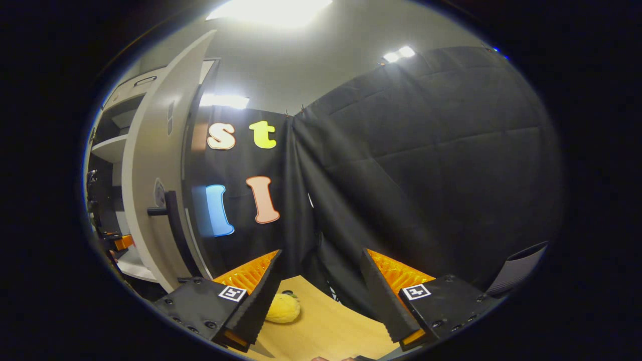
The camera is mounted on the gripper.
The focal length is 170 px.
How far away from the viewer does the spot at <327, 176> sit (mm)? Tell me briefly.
The distance between the lens and the spot at <327, 176> is 972 millimetres.
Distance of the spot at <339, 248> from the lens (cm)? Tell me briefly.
The z-distance from the camera to the spot at <339, 248> is 89.2 centimetres.
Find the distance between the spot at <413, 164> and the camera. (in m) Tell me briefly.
The depth of the spot at <413, 164> is 0.595 metres.
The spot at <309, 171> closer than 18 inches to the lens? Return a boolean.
false
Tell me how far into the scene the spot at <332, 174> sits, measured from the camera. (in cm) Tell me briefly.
The spot at <332, 174> is at a depth of 92.3 centimetres.
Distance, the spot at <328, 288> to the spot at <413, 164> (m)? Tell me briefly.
Straight-line distance, the spot at <328, 288> to the spot at <413, 164>: 1.063 metres.
